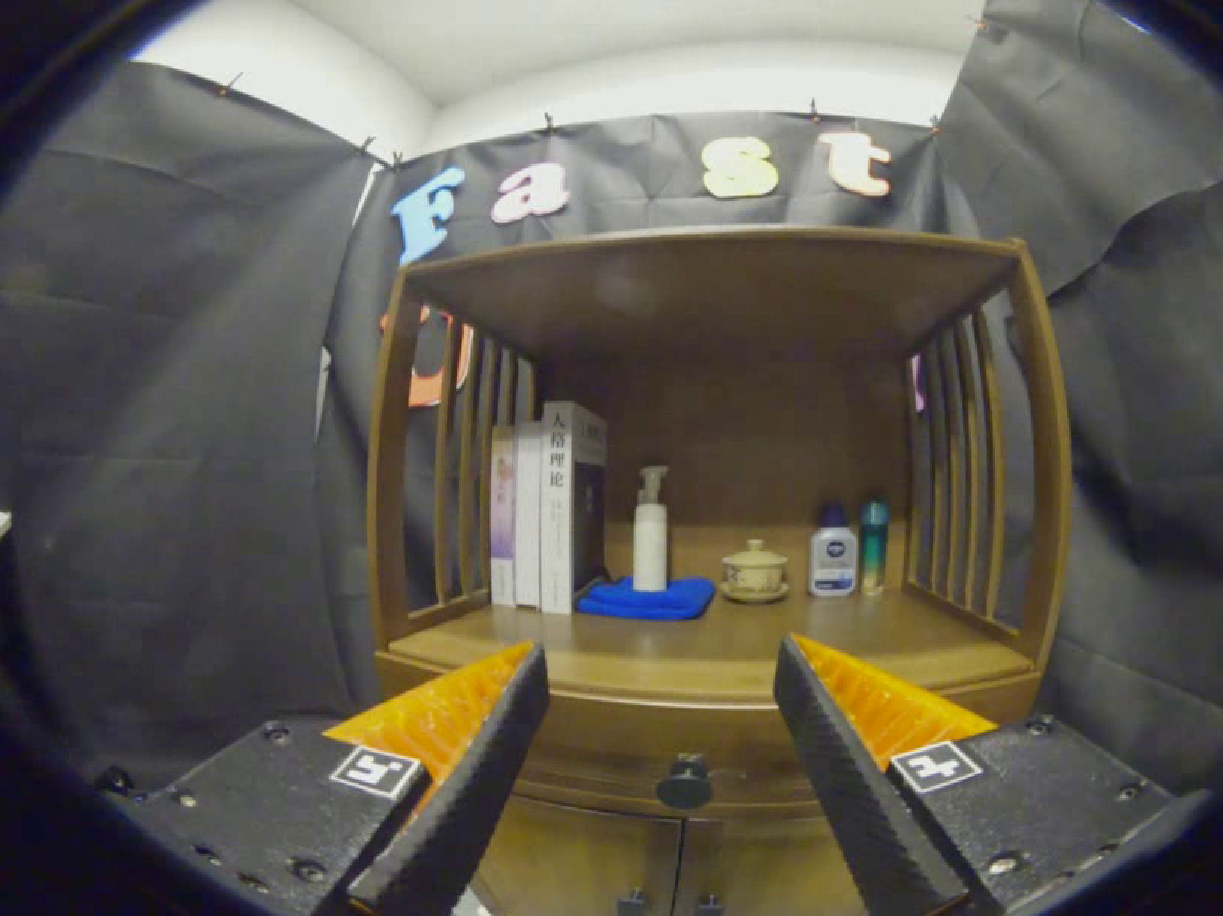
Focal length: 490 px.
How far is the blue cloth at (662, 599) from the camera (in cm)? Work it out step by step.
Real size ≈ 14.7 cm
Edge pixels: (582, 599), (710, 599)
Apparent size = 710 - 582 = 128 px
Distance = focal length * real size / apparent size = 490 * 14.7 / 128 = 56.3 cm
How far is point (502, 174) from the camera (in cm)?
114.5
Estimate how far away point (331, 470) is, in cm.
100.8
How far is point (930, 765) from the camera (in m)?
0.060
